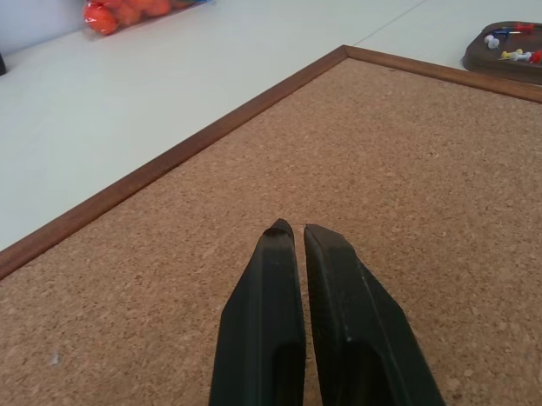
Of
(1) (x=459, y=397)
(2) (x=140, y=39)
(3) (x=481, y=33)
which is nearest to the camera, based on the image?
(1) (x=459, y=397)

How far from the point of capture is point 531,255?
5.63 inches

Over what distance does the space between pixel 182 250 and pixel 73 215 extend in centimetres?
7.6

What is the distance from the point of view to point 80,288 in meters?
0.158

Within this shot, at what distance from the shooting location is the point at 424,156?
0.196 metres

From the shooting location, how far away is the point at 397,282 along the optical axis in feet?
0.463

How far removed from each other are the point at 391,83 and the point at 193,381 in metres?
0.240

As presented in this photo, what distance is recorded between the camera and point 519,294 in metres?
0.132

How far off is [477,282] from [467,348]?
0.095 ft

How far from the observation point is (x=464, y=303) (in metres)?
0.132

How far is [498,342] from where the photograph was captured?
12.0cm

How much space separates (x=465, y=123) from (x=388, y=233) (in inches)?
4.22

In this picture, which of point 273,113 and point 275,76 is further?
point 275,76

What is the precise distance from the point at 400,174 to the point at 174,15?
17.73 inches

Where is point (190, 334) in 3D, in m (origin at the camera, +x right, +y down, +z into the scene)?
(-0.032, 0.053, 0.136)

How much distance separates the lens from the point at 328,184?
18.8cm

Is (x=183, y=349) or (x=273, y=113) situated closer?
(x=183, y=349)

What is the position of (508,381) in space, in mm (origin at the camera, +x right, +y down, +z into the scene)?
(78, 59, 112)

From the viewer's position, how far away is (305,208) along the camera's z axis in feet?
0.583

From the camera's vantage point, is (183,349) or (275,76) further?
(275,76)

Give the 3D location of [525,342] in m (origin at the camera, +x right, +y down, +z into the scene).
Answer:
(0.089, 0.049, 0.119)

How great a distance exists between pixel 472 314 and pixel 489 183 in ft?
0.258

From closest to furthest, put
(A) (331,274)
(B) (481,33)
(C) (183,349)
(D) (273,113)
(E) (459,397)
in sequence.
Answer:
1. (A) (331,274)
2. (E) (459,397)
3. (C) (183,349)
4. (D) (273,113)
5. (B) (481,33)
